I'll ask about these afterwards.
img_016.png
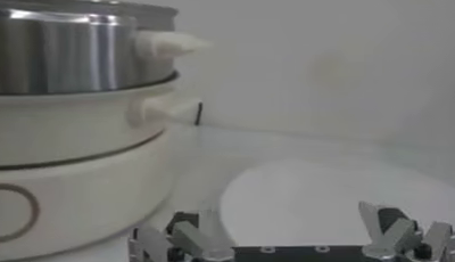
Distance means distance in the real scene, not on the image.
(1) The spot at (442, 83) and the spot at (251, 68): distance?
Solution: 36.7 centimeters
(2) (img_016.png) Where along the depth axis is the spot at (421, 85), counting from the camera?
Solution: 67.2 centimeters
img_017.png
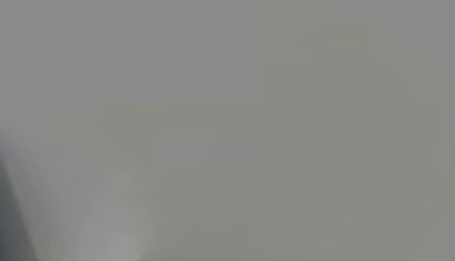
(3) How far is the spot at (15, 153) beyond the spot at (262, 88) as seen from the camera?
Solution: 13.0 centimeters
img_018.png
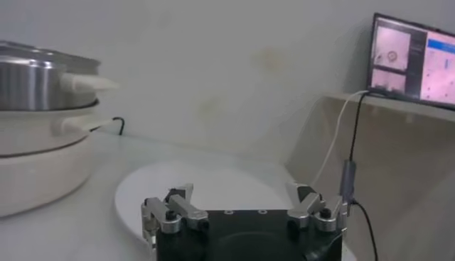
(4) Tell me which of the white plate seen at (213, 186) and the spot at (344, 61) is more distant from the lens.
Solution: The spot at (344, 61)
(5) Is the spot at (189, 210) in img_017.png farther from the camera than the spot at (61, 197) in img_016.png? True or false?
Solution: True
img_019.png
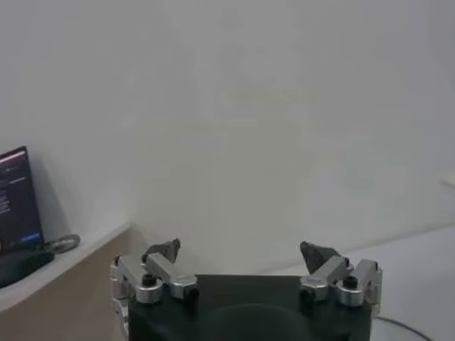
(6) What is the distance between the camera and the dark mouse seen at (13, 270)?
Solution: 48.1 centimeters
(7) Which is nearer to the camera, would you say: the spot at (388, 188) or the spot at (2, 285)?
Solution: The spot at (2, 285)
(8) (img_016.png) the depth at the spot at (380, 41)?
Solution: 66.6 centimeters
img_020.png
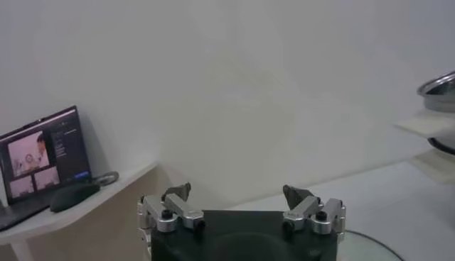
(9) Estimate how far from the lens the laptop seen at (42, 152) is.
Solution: 78.5 centimeters
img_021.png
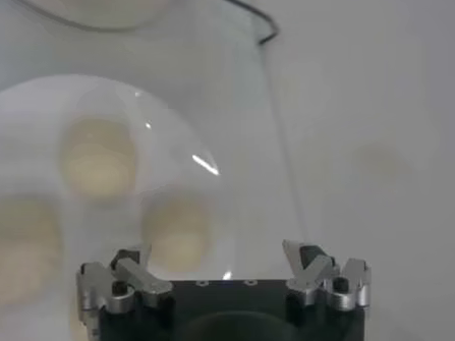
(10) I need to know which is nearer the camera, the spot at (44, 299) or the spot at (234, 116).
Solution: The spot at (44, 299)
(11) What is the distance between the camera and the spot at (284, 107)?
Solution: 58.6 centimeters
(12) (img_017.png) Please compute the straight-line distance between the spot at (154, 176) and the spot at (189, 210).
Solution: 6.6 centimeters
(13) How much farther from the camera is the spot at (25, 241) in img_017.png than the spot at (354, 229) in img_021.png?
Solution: 30.8 centimeters
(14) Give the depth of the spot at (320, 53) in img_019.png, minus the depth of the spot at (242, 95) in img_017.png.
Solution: -9.6 centimeters
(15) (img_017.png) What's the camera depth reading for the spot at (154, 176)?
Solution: 74.9 centimeters
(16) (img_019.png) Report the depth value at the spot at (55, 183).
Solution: 77.1 centimeters
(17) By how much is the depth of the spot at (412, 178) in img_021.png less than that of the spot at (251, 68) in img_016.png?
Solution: 25.8 centimeters
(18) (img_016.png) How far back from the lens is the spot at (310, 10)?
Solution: 68.1 centimeters
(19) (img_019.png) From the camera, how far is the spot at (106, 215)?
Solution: 75.7 centimeters
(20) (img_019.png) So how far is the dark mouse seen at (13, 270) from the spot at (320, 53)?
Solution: 66.5 centimeters
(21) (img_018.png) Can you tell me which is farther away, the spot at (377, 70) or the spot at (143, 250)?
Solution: The spot at (377, 70)
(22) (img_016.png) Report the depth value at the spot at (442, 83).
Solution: 66.3 centimeters
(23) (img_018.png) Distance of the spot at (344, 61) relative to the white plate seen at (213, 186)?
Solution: 57.3 centimeters
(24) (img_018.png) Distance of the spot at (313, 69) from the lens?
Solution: 73.1 centimeters
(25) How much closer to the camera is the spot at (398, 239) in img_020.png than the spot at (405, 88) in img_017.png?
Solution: 26.0 centimeters
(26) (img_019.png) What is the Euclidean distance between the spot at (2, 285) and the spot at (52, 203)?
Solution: 34.3 centimeters
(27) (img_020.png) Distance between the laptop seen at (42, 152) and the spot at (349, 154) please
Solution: 97.0 centimeters
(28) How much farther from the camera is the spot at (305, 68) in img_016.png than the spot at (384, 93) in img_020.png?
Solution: 11.8 centimeters
